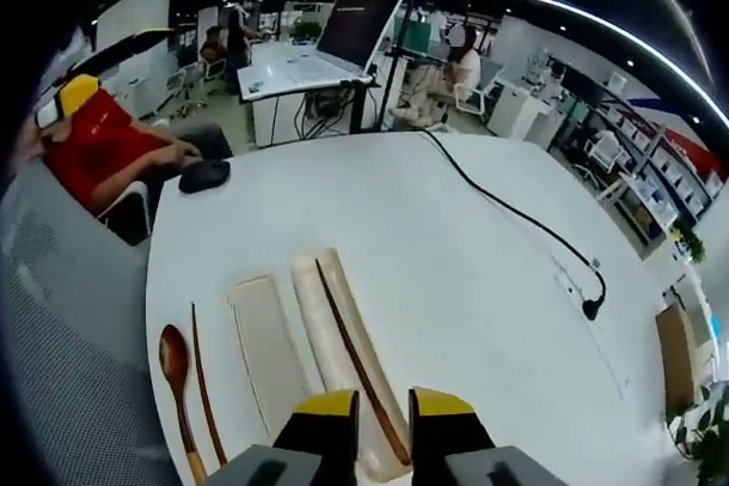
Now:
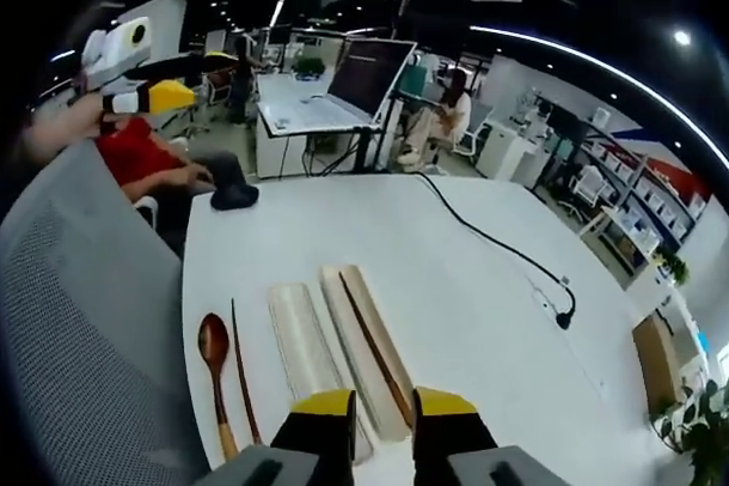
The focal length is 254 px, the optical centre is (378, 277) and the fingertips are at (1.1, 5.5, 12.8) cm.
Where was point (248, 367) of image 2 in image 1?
[210, 383]
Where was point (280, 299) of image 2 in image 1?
[244, 298]
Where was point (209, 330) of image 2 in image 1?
[168, 345]
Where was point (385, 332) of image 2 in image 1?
[366, 335]
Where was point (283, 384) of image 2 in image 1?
[249, 401]
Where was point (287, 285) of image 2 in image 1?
[253, 279]
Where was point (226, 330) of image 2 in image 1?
[185, 344]
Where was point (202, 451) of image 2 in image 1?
[175, 470]
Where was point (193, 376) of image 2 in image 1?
[158, 394]
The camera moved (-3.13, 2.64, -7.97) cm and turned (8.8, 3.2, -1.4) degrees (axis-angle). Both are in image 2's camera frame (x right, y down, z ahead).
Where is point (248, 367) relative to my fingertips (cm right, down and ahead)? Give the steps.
Same point in image 1: (210, 383)
Lens distortion: too large to triangulate
Depth by eye ≈ 24.3 cm
Right of the camera ≈ -14.5 cm
Down from the camera ≈ 10.1 cm
From the fingertips = (right, down, depth) - fingertips = (-14.5, 10.1, 24.3) - (1.1, 5.5, 12.8) = (-15.6, 4.6, 11.5) cm
Between the fingers? no
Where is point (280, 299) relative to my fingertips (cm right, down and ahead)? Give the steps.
Same point in image 1: (244, 298)
Lens distortion: too large to triangulate
Depth by eye ≈ 31.3 cm
Right of the camera ≈ -12.9 cm
Down from the camera ≈ 2.9 cm
From the fingertips = (right, down, depth) - fingertips = (-12.9, 2.9, 31.3) - (1.1, 5.5, 12.8) = (-14.0, -2.6, 18.5) cm
Between the fingers? no
